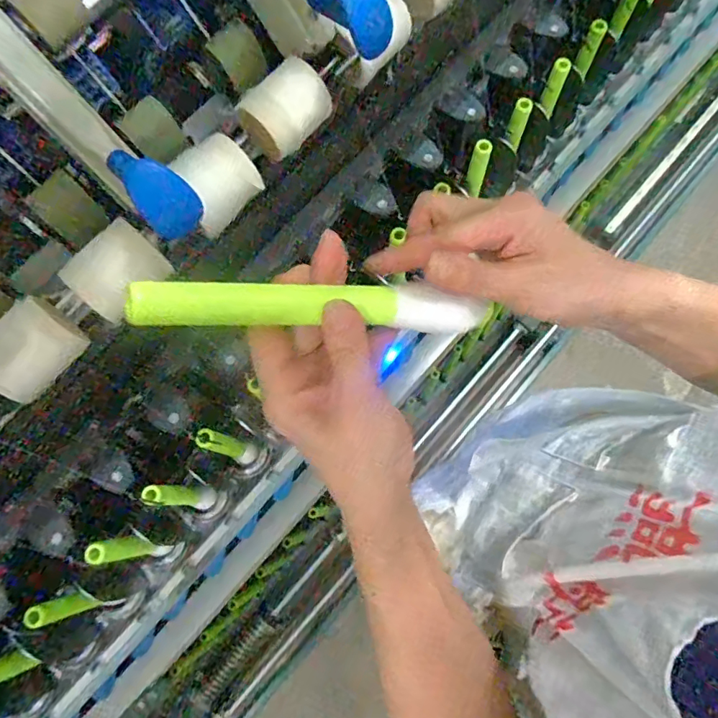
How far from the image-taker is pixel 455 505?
513 millimetres

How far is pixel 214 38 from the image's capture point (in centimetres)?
31.2

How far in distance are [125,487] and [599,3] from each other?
71.6 cm

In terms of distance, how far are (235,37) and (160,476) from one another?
37.6 cm

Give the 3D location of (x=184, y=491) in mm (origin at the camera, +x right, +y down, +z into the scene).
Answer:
(-180, 136, 528)

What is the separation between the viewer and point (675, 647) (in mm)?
226

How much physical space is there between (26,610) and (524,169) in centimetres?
76.3

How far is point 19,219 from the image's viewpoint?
0.298 metres

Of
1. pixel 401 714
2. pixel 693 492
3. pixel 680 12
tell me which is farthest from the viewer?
pixel 680 12

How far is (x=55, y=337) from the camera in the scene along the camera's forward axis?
272 millimetres

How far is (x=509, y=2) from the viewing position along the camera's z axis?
20.65 inches

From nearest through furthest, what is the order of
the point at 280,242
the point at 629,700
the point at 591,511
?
the point at 629,700 < the point at 591,511 < the point at 280,242

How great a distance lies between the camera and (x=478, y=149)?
0.556m

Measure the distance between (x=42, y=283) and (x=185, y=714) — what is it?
84.9 cm

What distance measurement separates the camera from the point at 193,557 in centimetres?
61.6

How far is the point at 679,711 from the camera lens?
0.200 meters

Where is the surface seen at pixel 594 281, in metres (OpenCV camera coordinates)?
(0.126, -0.041, 0.273)

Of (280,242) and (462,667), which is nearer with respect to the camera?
(462,667)

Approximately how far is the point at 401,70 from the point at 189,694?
996mm

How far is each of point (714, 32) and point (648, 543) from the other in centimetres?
115.1

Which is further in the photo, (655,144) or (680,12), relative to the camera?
(655,144)

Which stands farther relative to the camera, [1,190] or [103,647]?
[103,647]

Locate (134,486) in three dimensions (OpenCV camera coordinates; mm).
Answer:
(-206, 117, 471)
